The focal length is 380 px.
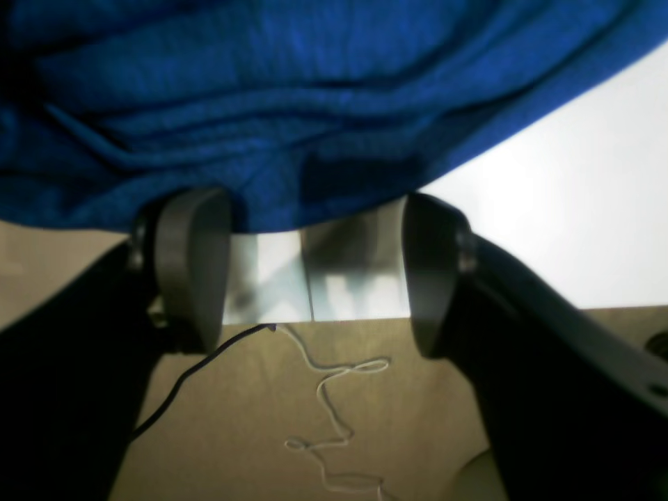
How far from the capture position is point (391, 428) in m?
1.218

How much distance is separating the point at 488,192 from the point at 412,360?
102.8 centimetres

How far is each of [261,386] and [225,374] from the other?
118mm

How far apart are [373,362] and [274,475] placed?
607 mm

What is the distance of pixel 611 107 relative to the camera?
135 millimetres

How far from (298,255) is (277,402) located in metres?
1.143

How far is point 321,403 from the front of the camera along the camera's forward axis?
1176 mm

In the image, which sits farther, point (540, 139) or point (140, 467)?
point (140, 467)

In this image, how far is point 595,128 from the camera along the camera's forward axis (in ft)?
0.449

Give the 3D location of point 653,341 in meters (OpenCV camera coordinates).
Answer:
(0.848, 0.242, 1.058)

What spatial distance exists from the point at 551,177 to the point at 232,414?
125.5 cm

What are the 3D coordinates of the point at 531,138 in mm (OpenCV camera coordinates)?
(69, -39, 138)

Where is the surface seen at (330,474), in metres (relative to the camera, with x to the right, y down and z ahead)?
(-0.013, 0.773, 1.315)

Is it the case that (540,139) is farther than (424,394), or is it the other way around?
(424,394)

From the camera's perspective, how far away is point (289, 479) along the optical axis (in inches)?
52.28

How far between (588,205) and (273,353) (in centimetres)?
103.1

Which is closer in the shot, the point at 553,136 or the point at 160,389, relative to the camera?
the point at 553,136

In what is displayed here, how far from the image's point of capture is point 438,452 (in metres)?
1.264

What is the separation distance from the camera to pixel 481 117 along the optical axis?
12.4 centimetres

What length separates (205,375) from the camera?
1.128 m

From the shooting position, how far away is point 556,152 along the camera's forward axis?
0.139 meters
